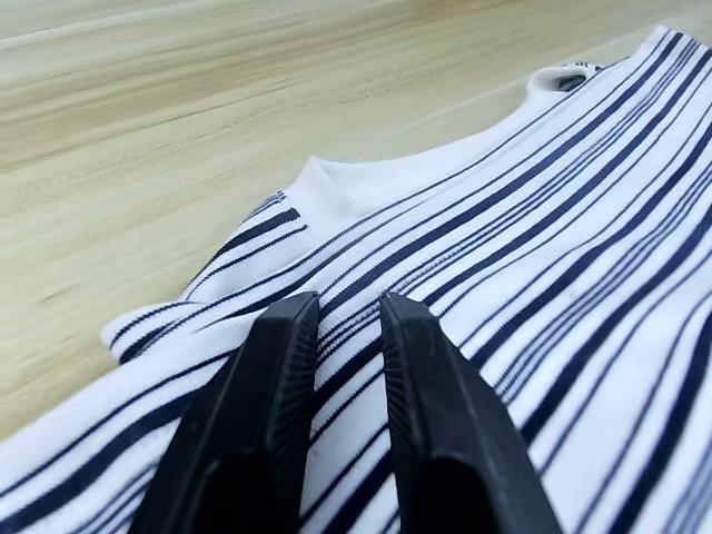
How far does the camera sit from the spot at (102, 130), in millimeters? 150
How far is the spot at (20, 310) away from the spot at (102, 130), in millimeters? 92
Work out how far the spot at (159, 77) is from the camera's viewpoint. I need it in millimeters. 173
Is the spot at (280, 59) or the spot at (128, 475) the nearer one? spot at (128, 475)
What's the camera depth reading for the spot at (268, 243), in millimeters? 115
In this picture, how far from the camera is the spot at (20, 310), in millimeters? 101
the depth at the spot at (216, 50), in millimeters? 189
